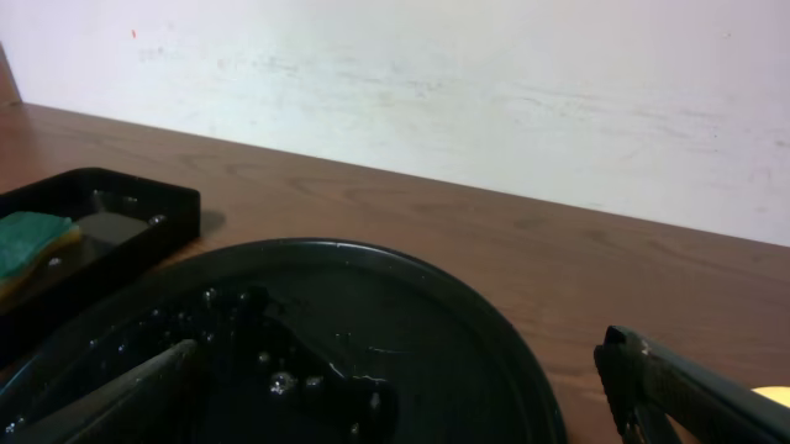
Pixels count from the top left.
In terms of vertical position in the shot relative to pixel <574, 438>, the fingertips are further up.
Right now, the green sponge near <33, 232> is 444 mm from the gripper tips.
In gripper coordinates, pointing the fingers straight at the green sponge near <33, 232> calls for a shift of 343 mm to the left and 96 mm down.
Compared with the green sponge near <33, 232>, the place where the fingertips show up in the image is lower.
